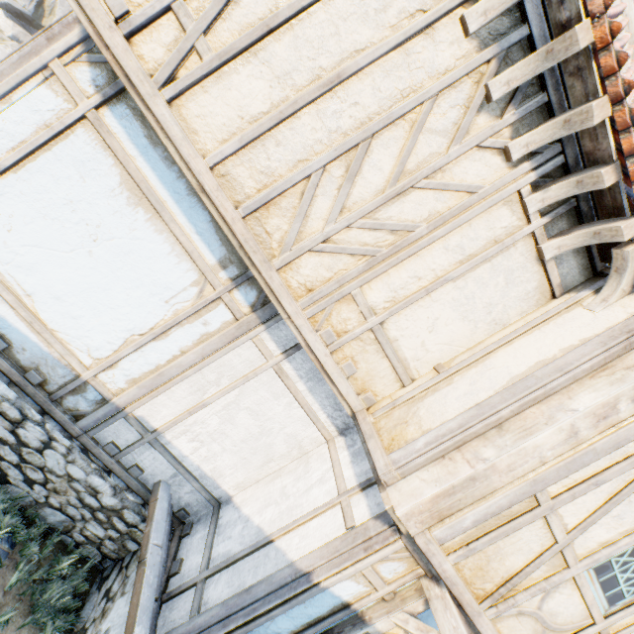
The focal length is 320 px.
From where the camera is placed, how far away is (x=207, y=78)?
7.86 ft

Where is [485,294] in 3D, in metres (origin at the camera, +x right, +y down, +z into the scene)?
(1.71, -0.23, 3.21)

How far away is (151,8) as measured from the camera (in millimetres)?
2205

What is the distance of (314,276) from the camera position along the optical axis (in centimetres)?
295

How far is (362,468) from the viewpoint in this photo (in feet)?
11.7

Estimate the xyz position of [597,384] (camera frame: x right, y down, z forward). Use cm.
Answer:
(212, 51, 239)

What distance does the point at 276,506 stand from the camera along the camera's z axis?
12.3 ft

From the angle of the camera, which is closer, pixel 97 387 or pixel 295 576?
pixel 295 576

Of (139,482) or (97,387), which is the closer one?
(97,387)

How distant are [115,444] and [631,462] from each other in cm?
512

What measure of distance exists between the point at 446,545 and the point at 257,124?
370cm

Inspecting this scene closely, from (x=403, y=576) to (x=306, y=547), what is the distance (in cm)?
93

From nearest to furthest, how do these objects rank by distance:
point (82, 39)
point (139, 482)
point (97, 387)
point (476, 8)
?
point (476, 8)
point (82, 39)
point (97, 387)
point (139, 482)

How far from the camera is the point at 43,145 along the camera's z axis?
287 cm

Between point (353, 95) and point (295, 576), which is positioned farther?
point (295, 576)

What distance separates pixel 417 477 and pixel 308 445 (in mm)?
1960

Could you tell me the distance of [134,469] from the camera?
3963mm

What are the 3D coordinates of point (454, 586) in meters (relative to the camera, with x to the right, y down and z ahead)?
(1.14, 2.25, 2.64)

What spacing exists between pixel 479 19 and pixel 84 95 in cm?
333

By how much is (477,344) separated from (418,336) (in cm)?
67

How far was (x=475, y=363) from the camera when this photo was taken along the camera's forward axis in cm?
313

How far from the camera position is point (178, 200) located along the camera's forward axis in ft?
10.4

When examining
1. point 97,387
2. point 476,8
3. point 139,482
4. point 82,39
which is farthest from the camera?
point 139,482
